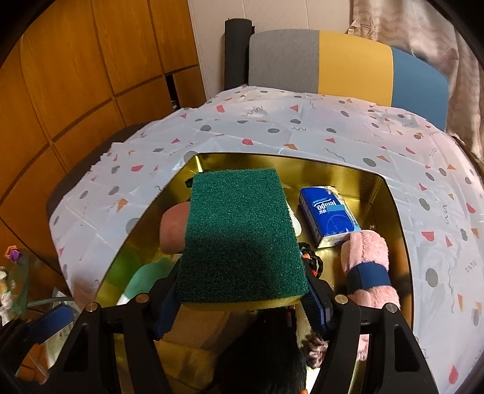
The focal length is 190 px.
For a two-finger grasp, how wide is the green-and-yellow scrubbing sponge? about 6.5 centimeters
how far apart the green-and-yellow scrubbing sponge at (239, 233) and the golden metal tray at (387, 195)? about 18.9 centimeters
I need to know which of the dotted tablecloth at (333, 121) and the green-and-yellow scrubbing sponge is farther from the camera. the dotted tablecloth
